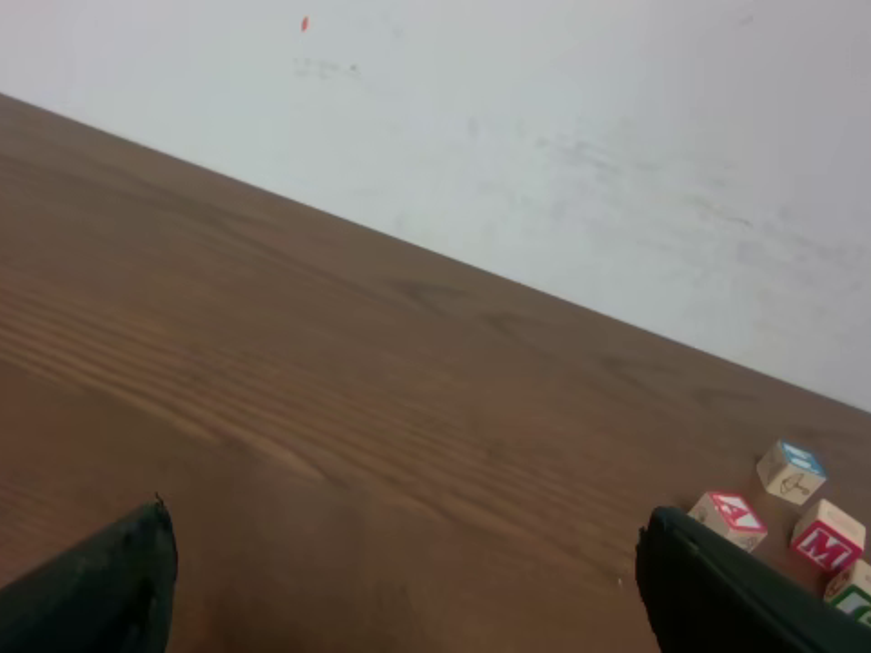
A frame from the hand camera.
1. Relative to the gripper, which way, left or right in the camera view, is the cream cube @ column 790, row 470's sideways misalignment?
right
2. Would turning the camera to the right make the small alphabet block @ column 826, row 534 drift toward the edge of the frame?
no
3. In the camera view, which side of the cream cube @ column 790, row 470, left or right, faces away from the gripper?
right
